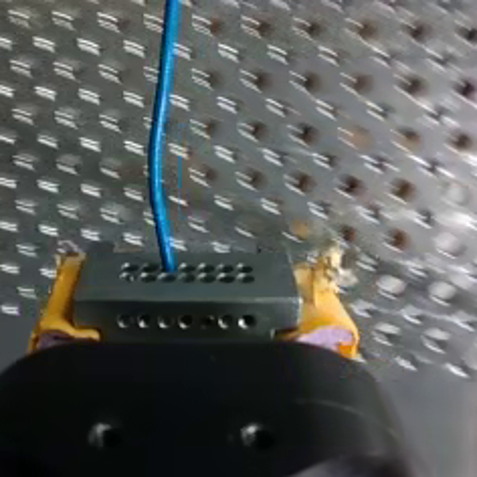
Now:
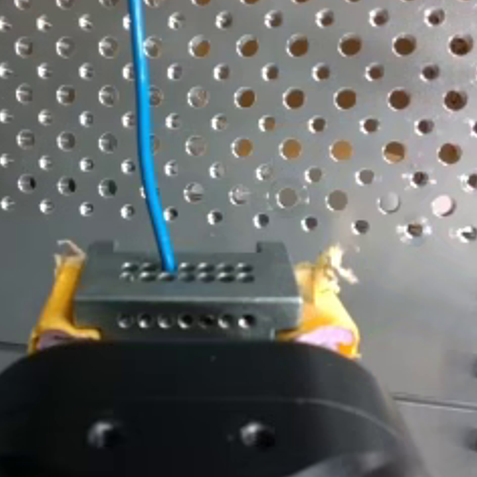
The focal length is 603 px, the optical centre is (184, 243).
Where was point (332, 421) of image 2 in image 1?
on the gripper
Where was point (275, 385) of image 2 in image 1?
on the gripper
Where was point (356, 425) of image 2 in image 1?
on the gripper
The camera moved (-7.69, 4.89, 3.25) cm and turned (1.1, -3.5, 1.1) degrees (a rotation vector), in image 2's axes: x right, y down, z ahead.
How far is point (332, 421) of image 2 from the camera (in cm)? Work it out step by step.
Match in image 1: it moves with the camera, so can't triangulate
Depth by eye ≈ 7.5 cm
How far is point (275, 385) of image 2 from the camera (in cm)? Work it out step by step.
Match in image 1: it moves with the camera, so can't triangulate
Depth by eye ≈ 8.0 cm
